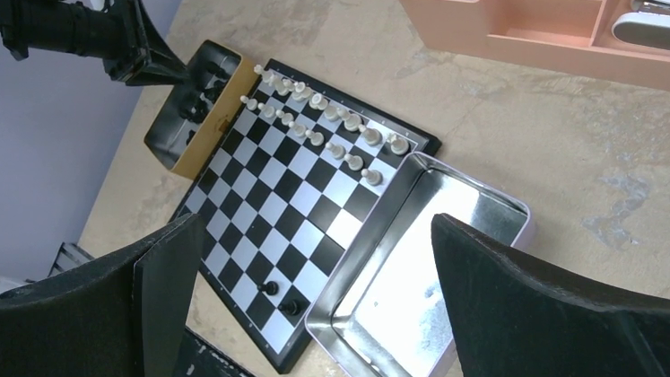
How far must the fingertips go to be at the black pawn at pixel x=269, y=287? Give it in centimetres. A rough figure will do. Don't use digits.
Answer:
Twenty-nine centimetres.
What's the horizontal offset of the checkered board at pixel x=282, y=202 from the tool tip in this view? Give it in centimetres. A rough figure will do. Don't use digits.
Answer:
Left by four centimetres.
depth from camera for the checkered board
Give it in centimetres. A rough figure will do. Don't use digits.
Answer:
Forty-five centimetres.
